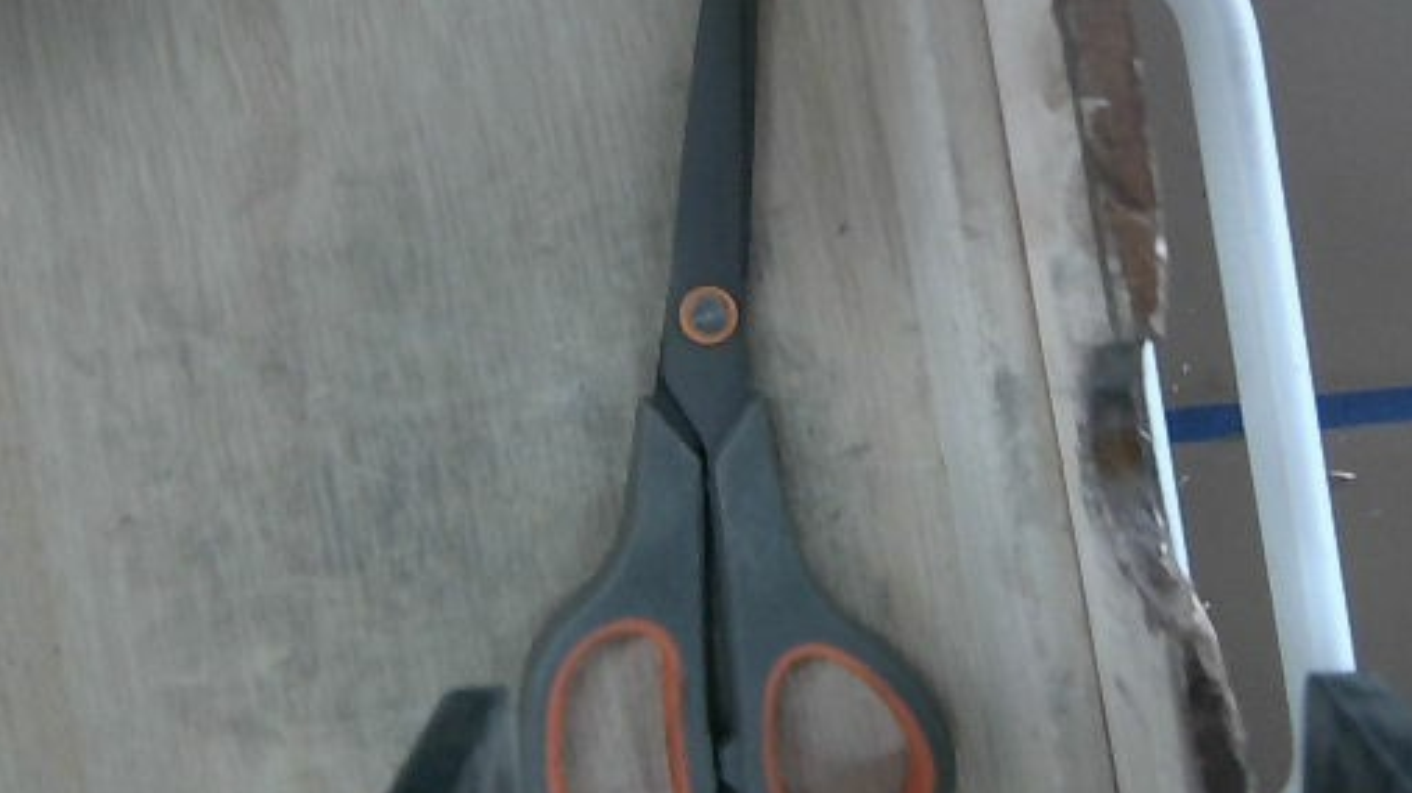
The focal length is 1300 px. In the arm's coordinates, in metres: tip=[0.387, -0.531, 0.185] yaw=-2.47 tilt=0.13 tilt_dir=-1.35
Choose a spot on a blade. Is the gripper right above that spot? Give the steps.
Blade: pixel (703, 374)
Going straight down, the gripper lands at: (847, 561)
Gap right in the picture ≈ -0.025 m
Gap up in the picture ≈ 0.036 m
Picture right, in the arm's axes = (cos(yaw), sin(yaw)) = (cos(-2.47), sin(-2.47)) = (-0.783, -0.622)
Picture up, in the arm's axes = (-sin(yaw), cos(yaw)) = (0.622, -0.783)
Move = gap right × picture right + gap up × picture up = -0.025 × (-0.783, -0.622) + 0.036 × (0.622, -0.783) = (0.042, -0.013) m
New position = tip + move = (0.387, -0.531) + (0.042, -0.013) = (0.429, -0.544) m
Distance to move = √(0.042² + (-0.013)²) = 0.044 m
Lined up (within 0.02 m)? 0.044 ≥ 0.02, so no
